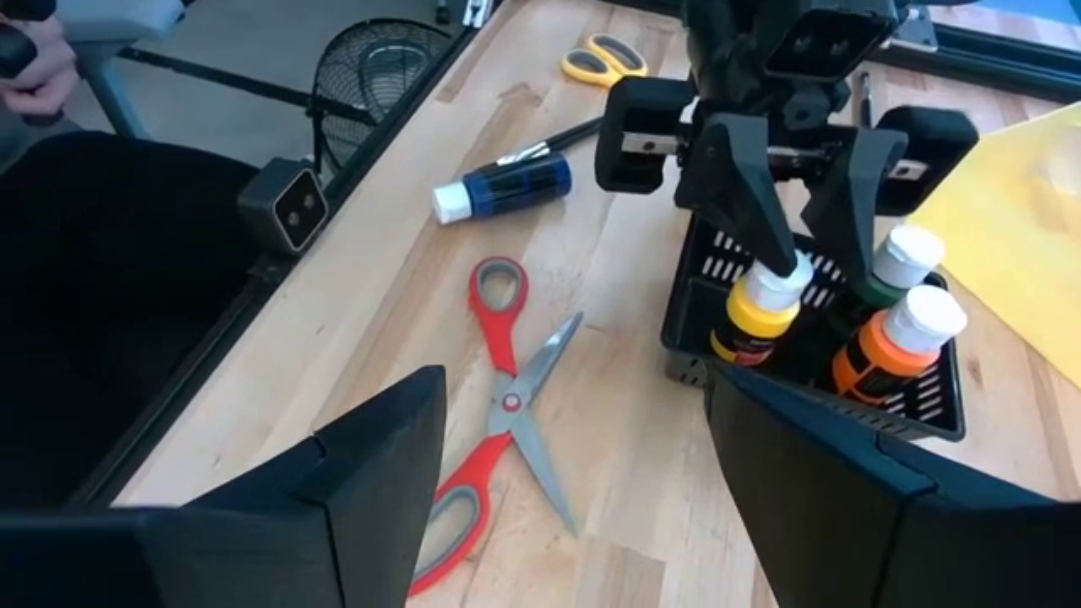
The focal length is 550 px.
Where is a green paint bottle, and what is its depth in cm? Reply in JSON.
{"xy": [894, 267], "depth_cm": 27.6}
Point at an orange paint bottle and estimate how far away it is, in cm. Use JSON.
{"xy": [882, 345], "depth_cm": 26.7}
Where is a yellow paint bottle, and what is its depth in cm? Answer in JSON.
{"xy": [755, 313], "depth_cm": 27.1}
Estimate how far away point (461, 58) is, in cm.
52.2
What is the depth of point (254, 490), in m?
0.060
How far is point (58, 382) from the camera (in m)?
0.531
